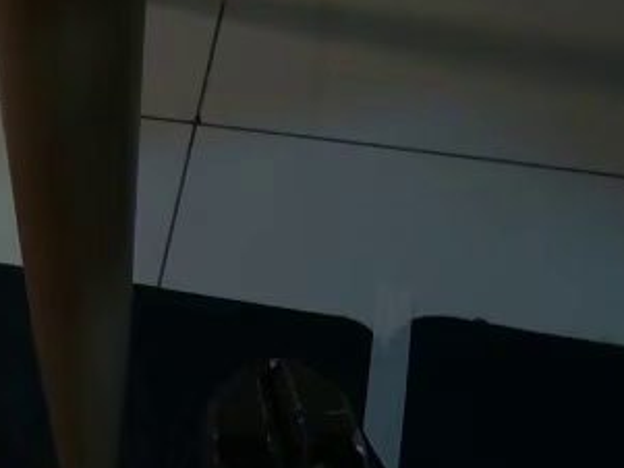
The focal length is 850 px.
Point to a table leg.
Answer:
[59, 148]

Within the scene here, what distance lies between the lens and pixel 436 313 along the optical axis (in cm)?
80.3

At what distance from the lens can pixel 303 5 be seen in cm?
94.7

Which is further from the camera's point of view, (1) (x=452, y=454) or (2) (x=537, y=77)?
(2) (x=537, y=77)

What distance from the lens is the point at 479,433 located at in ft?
2.45

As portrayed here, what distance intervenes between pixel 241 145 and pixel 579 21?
386 millimetres

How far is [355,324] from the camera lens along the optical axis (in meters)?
0.79

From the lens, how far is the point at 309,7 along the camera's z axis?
94.6 cm

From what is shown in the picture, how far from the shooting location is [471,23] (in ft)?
3.09

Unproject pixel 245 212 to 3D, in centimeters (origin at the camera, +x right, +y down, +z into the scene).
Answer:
(-6.8, -2.1, 84.2)

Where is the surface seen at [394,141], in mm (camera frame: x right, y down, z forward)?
(82, -93, 883)

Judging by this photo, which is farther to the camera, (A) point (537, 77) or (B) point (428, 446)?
(A) point (537, 77)

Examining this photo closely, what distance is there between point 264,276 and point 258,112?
18.5cm

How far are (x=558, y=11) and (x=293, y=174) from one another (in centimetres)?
34.4

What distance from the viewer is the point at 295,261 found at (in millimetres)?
820

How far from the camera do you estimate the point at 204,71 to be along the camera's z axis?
90.8 cm

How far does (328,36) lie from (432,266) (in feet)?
0.93
